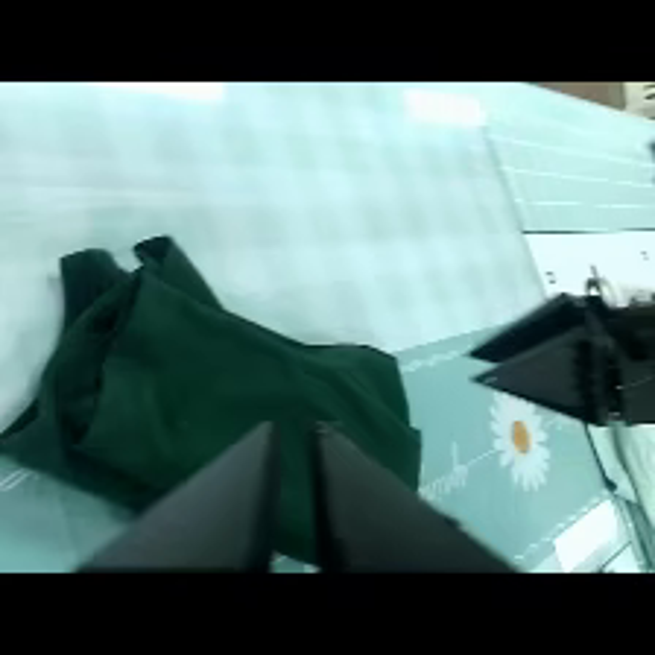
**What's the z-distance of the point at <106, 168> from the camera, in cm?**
52

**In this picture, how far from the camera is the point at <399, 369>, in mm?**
655

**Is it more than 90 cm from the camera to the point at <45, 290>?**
no

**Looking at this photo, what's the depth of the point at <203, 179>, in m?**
0.58

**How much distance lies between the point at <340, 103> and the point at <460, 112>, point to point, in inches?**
10

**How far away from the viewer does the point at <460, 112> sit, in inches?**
36

